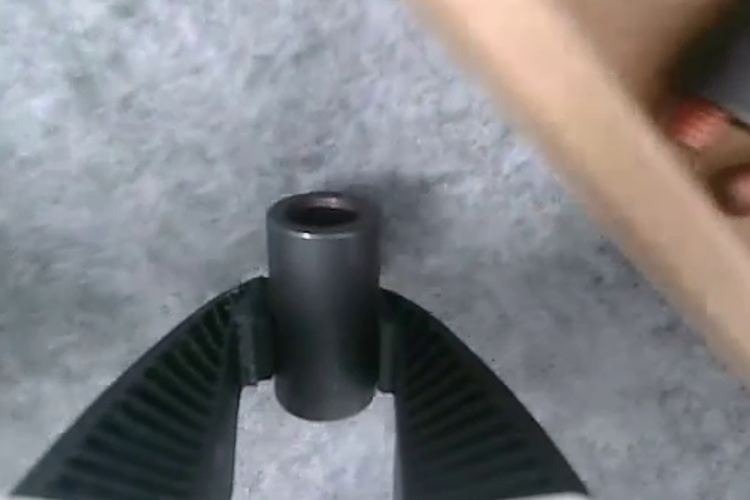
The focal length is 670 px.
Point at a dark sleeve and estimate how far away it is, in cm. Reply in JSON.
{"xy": [324, 260], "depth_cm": 10.3}
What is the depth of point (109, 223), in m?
0.13
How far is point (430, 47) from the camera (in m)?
0.12
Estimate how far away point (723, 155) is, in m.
0.12
